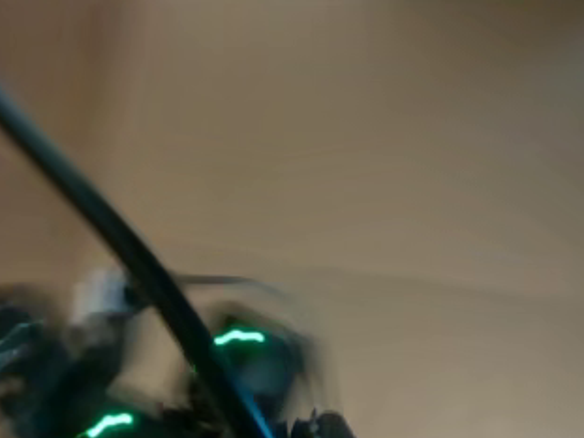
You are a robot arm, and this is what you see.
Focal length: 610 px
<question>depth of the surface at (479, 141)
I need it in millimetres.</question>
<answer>797</answer>
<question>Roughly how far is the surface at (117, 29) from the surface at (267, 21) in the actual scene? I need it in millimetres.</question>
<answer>224</answer>
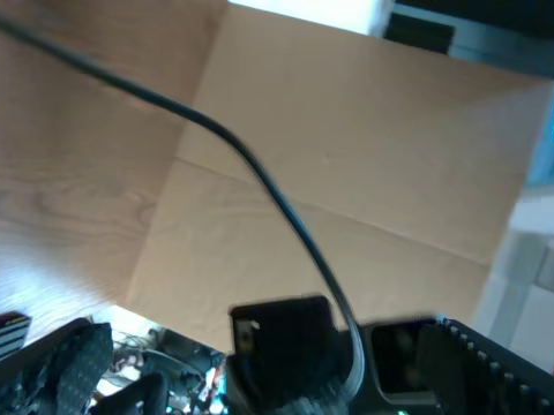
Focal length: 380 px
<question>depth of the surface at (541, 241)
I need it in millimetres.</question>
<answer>2803</answer>
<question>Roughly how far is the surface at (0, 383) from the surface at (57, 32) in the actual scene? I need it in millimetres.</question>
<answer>541</answer>
